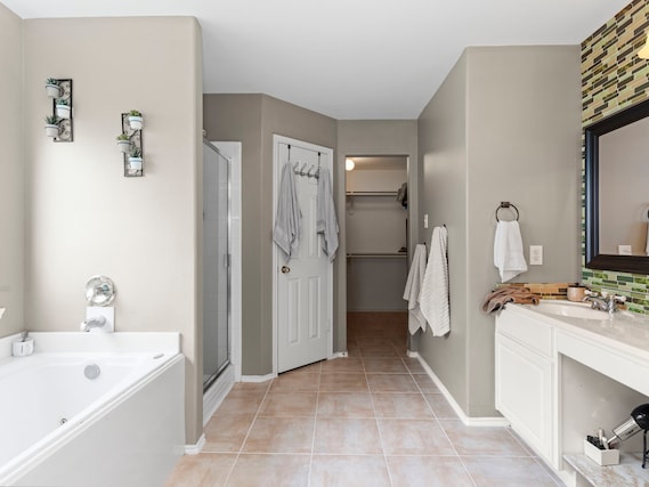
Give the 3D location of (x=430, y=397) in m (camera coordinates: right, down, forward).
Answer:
(0.80, 1.16, 2.76)

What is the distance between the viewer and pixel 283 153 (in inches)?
130

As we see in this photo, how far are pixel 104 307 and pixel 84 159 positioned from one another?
2.70 feet

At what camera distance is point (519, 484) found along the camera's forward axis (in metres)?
1.78

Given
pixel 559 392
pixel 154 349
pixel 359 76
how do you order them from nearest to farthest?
pixel 559 392, pixel 154 349, pixel 359 76

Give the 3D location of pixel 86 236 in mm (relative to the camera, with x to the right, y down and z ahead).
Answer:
(-1316, -38, 2052)

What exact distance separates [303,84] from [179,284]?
1872mm

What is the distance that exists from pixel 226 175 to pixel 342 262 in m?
1.44

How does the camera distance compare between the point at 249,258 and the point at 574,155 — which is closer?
the point at 574,155

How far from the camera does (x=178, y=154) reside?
205 cm

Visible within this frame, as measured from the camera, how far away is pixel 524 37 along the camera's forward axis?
2.23 metres

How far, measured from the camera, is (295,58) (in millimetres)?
2554

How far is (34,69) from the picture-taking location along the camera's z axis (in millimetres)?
2058

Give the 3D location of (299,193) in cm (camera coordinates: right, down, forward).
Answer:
(-23, -47, 342)

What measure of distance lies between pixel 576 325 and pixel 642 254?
0.61m

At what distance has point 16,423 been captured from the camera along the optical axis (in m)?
1.70

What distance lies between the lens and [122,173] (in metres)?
2.05

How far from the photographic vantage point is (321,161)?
3632 mm

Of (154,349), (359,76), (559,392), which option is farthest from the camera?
(359,76)

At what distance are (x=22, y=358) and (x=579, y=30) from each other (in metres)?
3.60

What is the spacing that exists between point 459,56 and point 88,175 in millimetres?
2412

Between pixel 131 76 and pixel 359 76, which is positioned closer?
pixel 131 76
